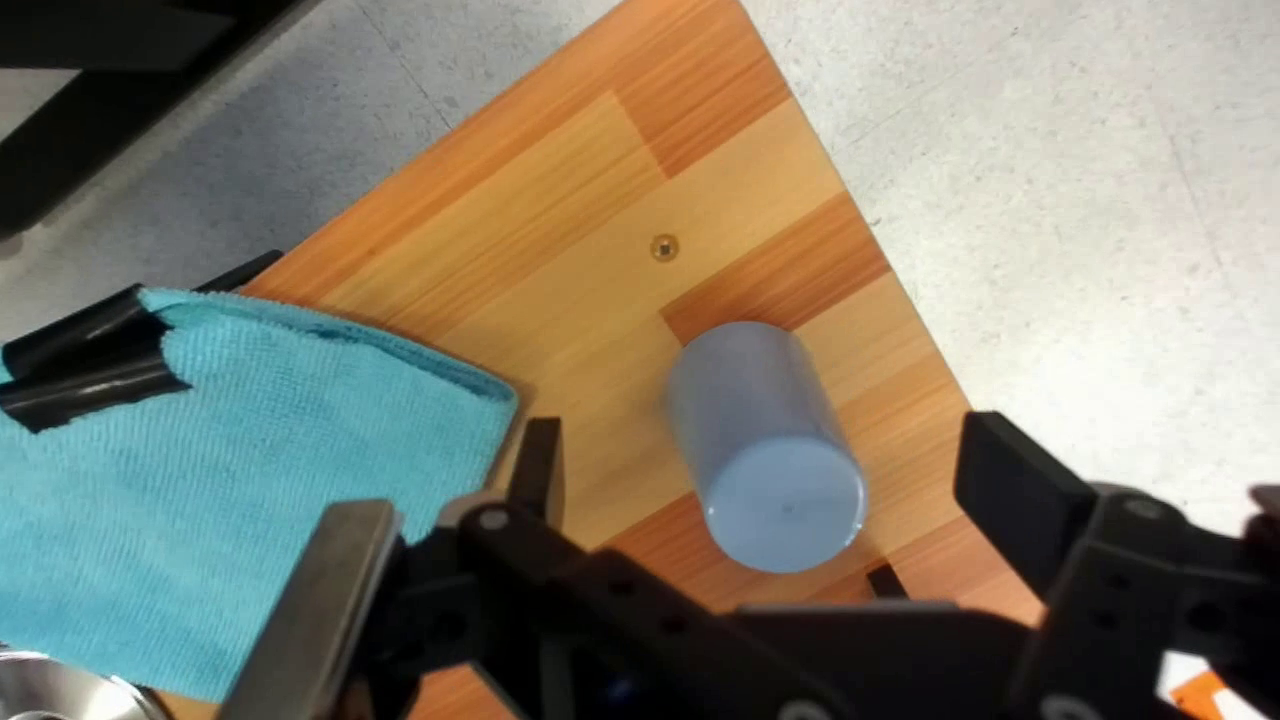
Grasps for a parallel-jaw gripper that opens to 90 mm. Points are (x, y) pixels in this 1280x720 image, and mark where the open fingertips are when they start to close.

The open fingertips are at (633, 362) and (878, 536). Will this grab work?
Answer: Yes

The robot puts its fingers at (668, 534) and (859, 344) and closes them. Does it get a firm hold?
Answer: Yes

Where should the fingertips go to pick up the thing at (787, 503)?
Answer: [[653, 473], [873, 397]]

